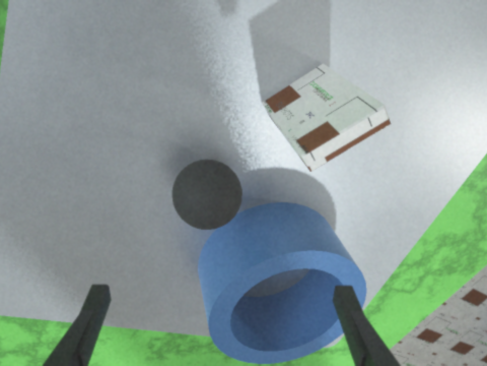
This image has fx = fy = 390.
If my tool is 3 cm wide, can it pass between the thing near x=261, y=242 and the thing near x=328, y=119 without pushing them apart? Yes
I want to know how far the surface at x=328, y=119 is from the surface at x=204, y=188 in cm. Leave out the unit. 7
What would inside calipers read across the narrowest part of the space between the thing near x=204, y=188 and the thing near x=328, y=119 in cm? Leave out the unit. 3
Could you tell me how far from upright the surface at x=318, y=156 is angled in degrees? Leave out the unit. 90
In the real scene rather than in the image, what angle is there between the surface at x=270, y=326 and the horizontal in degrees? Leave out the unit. 90
